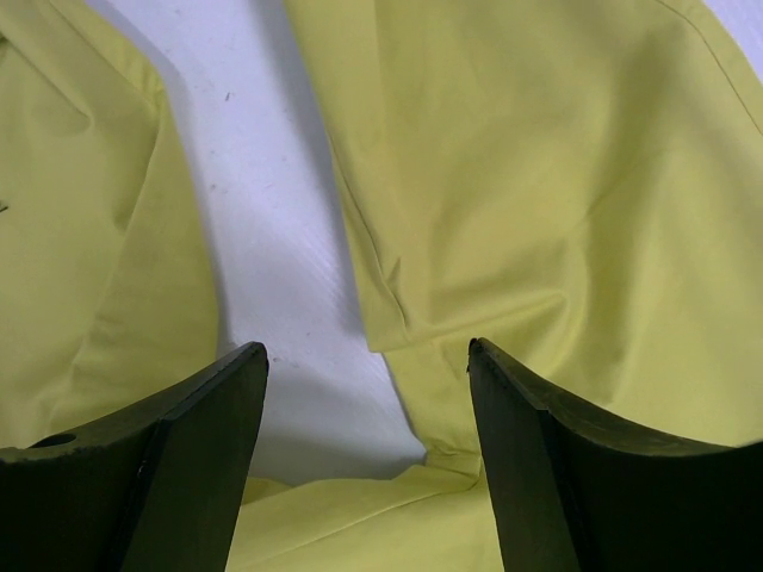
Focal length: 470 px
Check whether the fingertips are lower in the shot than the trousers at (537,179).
Yes.
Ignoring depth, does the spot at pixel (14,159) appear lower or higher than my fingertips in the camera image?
Higher.
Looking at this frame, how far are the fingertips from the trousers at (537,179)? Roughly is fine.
17 cm.
